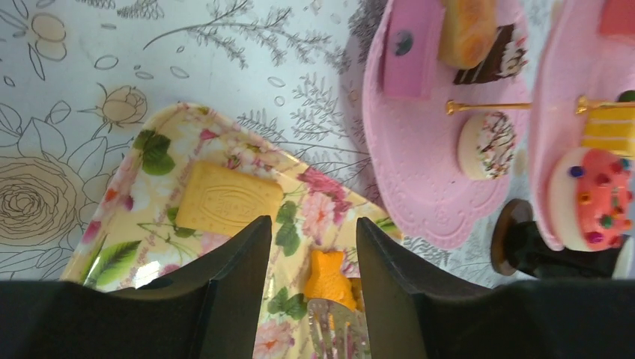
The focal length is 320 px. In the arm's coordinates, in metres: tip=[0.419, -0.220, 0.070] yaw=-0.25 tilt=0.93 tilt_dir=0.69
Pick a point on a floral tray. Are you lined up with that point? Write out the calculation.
Floral tray: pixel (135, 247)
Where the gripper would land if lowered straight down: (263, 204)
Error right in the image ≈ -0.065 m
Error up in the image ≈ -0.015 m
Image right, in the arm's axes = (cos(yaw), sin(yaw)) = (cos(-0.25), sin(-0.25)) = (0.969, -0.247)
Image up, in the arm's axes = (-sin(yaw), cos(yaw)) = (0.247, 0.969)
Move = error right · image right + error up · image up = -0.065 · (0.969, -0.247) + (-0.015) · (0.247, 0.969) = (-0.067, 0.002) m
Target = tip + move = (0.419, -0.220) + (-0.067, 0.002) = (0.352, -0.218) m
Length of the move = √((-0.067)² + 0.002²) = 0.067 m
Lined up (within 0.02 m)? 0.067 ≥ 0.02, so no
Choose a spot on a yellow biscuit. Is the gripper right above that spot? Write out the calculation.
Yellow biscuit: pixel (228, 196)
Where the gripper would land if lowered straight down: (263, 204)
Error right in the image ≈ -0.022 m
Error up in the image ≈ 0.008 m
Image right, in the arm's axes = (cos(yaw), sin(yaw)) = (cos(-0.25), sin(-0.25)) = (0.969, -0.247)
Image up, in the arm's axes = (-sin(yaw), cos(yaw)) = (0.247, 0.969)
Move = error right · image right + error up · image up = -0.022 · (0.969, -0.247) + 0.008 · (0.247, 0.969) = (-0.019, 0.013) m
Target = tip + move = (0.419, -0.220) + (-0.019, 0.013) = (0.400, -0.207) m
Length of the move = √((-0.019)² + 0.013²) = 0.023 m
Lined up (within 0.02 m)? 0.023 ≥ 0.02, so no
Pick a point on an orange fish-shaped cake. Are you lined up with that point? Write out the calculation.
Orange fish-shaped cake: pixel (327, 286)
Where the gripper would land if lowered straight down: (263, 204)
Error right in the image ≈ 0.048 m
Error up in the image ≈ -0.065 m
Image right, in the arm's axes = (cos(yaw), sin(yaw)) = (cos(-0.25), sin(-0.25)) = (0.969, -0.247)
Image up, in the arm's axes = (-sin(yaw), cos(yaw)) = (0.247, 0.969)
Move = error right · image right + error up · image up = 0.048 · (0.969, -0.247) + (-0.065) · (0.247, 0.969) = (0.030, -0.075) m
Target = tip + move = (0.419, -0.220) + (0.030, -0.075) = (0.449, -0.295) m
Length of the move = √(0.030² + (-0.075)²) = 0.081 m
Lined up (within 0.02 m)? 0.081 ≥ 0.02, so no
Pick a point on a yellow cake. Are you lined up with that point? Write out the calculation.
Yellow cake: pixel (609, 129)
Where the gripper would land if lowered straight down: (263, 204)
Error right in the image ≈ 0.207 m
Error up in the image ≈ 0.046 m
Image right, in the arm's axes = (cos(yaw), sin(yaw)) = (cos(-0.25), sin(-0.25)) = (0.969, -0.247)
Image up, in the arm's axes = (-sin(yaw), cos(yaw)) = (0.247, 0.969)
Move = error right · image right + error up · image up = 0.207 · (0.969, -0.247) + 0.046 · (0.247, 0.969) = (0.212, -0.007) m
Target = tip + move = (0.419, -0.220) + (0.212, -0.007) = (0.631, -0.227) m
Length of the move = √(0.212² + (-0.007)²) = 0.212 m
Lined up (within 0.02 m)? 0.212 ≥ 0.02, so no
